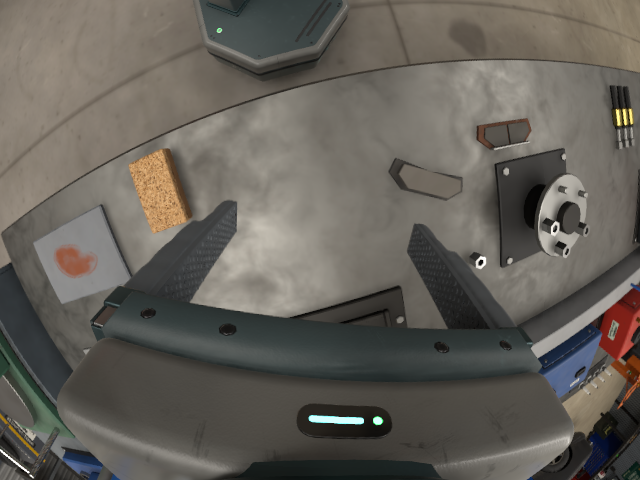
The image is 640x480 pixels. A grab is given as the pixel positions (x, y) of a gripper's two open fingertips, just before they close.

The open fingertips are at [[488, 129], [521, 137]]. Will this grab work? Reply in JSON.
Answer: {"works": false, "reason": "too_narrow"}

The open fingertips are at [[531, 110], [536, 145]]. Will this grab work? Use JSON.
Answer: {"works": false, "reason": "misses"}

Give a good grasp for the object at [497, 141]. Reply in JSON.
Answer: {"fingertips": [[503, 114], [509, 151]]}

